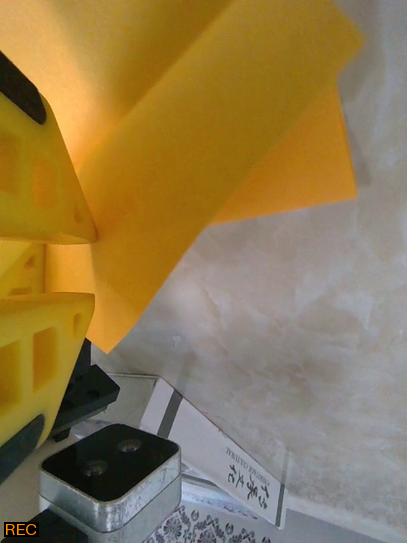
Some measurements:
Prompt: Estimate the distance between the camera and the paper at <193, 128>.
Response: Somewhere near 8 cm.

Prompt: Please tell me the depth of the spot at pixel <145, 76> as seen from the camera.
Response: About 9 cm from the camera.

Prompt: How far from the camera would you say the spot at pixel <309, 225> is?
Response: It's about 11 cm away.

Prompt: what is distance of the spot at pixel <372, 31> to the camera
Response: About 7 cm from the camera.

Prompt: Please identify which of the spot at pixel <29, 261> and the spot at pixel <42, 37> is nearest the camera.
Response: I'd say the spot at pixel <42, 37>.

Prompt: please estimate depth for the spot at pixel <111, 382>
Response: Roughly 18 cm.

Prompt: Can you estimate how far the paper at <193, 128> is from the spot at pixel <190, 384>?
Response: Close to 20 cm.

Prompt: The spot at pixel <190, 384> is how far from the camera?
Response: The spot at pixel <190, 384> sits about 24 cm away.

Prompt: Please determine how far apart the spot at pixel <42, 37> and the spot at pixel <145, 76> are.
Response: Around 3 cm.

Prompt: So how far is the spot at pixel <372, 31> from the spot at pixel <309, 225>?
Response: ~5 cm

